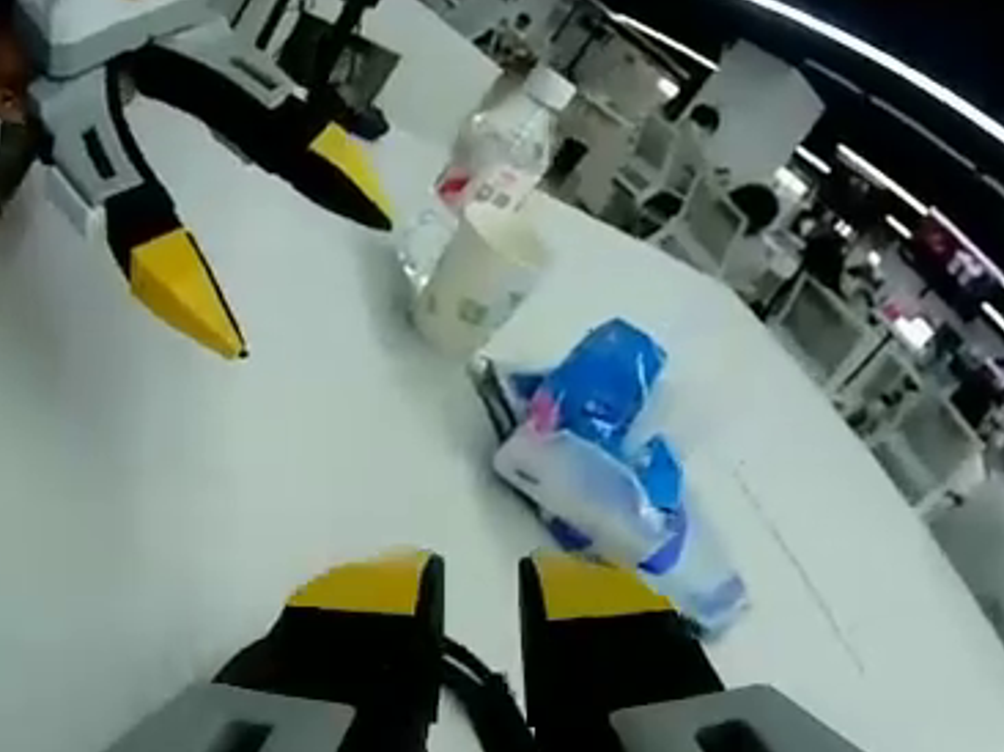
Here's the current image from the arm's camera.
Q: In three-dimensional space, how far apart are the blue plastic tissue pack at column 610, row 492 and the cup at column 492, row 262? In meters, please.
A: 0.149
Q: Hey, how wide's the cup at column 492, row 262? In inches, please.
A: 2.2
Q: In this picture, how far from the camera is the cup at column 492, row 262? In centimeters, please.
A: 34.6
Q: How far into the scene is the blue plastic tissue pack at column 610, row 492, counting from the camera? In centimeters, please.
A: 27.7
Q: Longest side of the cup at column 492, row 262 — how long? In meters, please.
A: 0.103
